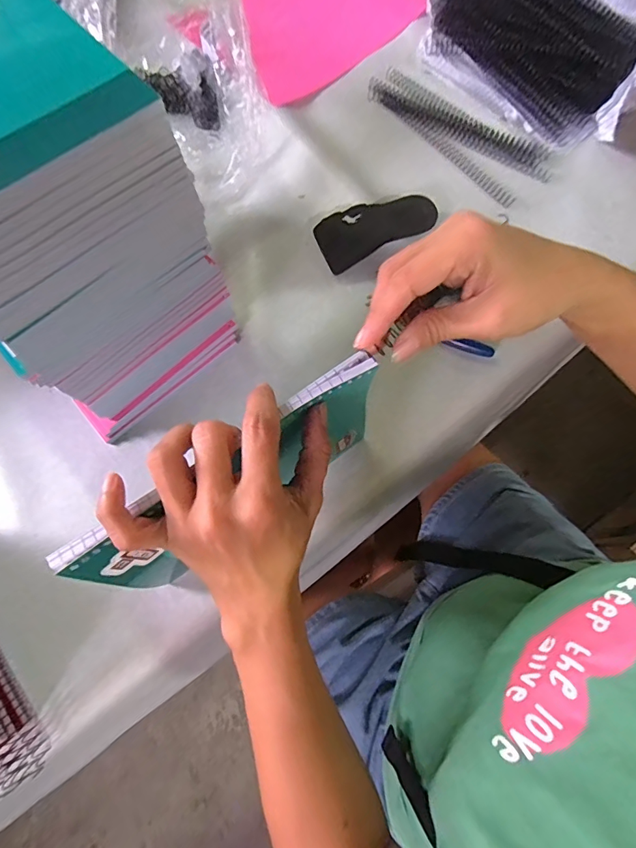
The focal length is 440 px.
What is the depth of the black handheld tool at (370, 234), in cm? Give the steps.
Edges: (322, 254), (431, 200)
Actual span parallel to the image plane ≈ 12.3 cm
Span in pixels = √((431 − 322)² + (254 − 200)²) = 122 px
Depth = focal length × actual span ÷ span in pixels = 440 × 12.3 ÷ 122 = 44.4 cm
